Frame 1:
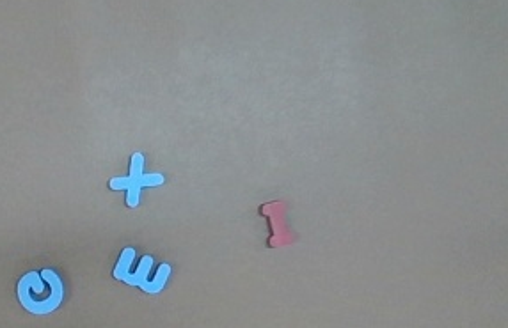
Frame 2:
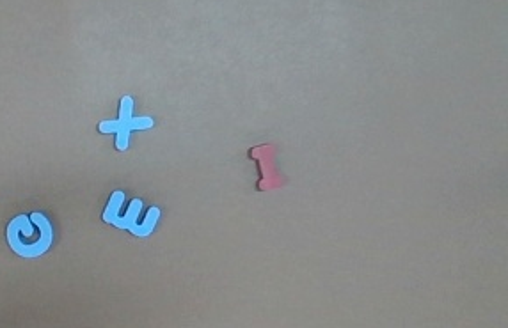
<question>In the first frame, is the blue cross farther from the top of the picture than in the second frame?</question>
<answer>yes</answer>
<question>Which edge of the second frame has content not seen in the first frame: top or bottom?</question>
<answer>bottom</answer>
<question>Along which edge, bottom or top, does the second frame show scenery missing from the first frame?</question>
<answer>bottom</answer>
